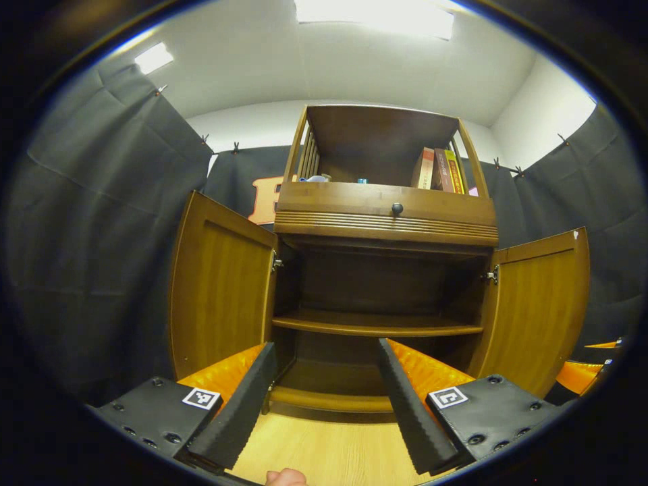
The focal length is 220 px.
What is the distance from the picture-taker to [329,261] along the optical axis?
2.768ft

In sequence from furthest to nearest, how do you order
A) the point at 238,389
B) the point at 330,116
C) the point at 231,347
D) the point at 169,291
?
1. the point at 330,116
2. the point at 231,347
3. the point at 169,291
4. the point at 238,389

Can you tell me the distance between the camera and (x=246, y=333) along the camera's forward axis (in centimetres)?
38.1

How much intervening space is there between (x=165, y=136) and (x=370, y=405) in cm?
145.8

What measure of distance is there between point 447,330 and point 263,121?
2.414 metres

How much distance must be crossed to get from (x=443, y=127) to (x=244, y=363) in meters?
0.989

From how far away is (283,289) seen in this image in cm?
59.6

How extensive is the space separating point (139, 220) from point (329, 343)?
0.980 meters

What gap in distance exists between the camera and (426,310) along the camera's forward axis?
29.70 inches

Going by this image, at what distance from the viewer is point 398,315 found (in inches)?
28.80

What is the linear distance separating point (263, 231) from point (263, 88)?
2381mm

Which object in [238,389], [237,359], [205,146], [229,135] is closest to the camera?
[238,389]

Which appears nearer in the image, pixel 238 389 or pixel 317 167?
pixel 238 389

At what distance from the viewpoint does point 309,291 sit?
0.825m

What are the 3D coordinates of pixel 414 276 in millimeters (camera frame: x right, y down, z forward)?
(362, 150, 798)

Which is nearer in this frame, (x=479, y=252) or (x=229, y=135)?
(x=479, y=252)

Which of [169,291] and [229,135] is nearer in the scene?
[169,291]

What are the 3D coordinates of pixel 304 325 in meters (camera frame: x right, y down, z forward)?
(-0.046, 0.225, 0.481)

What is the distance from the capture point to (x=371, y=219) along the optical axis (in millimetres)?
491

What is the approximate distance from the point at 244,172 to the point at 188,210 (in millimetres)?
1093

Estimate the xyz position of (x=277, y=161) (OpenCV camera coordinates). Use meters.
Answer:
(-0.274, -0.550, 1.182)

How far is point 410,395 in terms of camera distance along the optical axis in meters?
0.071

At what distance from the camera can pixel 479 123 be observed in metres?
1.651
